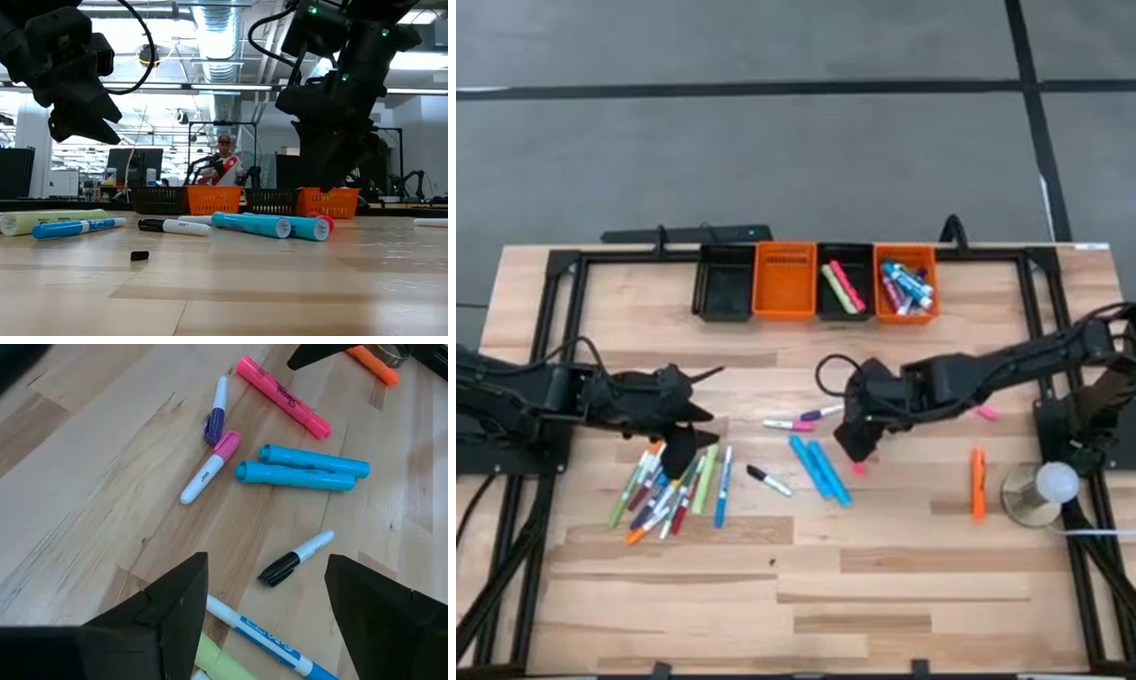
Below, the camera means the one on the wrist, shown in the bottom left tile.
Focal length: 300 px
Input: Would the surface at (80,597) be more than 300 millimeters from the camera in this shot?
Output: no
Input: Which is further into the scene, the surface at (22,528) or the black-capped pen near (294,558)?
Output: black-capped pen near (294,558)
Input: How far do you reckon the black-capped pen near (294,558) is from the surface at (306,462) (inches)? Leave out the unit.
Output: 3.8
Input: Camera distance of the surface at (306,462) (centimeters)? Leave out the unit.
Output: 27.8
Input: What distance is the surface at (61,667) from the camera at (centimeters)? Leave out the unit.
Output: 3.7
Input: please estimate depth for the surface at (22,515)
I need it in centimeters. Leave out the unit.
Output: 19.3
